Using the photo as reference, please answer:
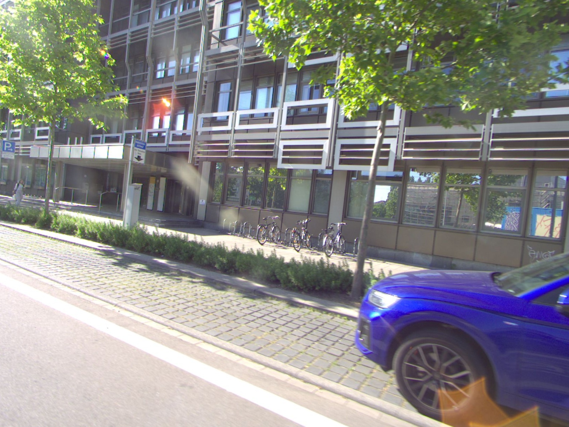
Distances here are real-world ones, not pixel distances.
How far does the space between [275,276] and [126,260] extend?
3.63 m

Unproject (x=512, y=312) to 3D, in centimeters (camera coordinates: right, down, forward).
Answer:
(180, 75, 284)

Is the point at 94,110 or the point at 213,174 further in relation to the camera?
the point at 213,174

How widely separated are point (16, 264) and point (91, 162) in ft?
49.7

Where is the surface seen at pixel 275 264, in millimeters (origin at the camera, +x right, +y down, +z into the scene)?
(-198, 1022, 7211)

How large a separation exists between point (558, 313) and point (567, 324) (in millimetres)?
89

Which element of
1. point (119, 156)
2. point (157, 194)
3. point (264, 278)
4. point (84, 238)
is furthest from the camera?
point (157, 194)

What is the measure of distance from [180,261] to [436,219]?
8.83 m

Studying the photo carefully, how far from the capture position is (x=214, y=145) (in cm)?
1647

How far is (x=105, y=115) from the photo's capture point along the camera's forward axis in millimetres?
13000

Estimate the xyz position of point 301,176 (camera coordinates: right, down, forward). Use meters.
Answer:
(0.71, -1.56, 15.58)

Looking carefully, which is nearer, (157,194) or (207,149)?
(207,149)

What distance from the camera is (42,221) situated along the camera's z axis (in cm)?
1172

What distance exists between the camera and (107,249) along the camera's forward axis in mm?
8803

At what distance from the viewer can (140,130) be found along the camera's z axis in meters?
23.6

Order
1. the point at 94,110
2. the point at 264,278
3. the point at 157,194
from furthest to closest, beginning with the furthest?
1. the point at 157,194
2. the point at 94,110
3. the point at 264,278

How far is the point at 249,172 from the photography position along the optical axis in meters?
17.0

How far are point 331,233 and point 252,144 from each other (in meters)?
5.00

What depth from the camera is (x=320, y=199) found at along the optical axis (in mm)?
14938

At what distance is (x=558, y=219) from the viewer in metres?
10.8

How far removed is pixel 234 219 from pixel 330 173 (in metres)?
5.21

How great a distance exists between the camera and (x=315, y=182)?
15.0 m
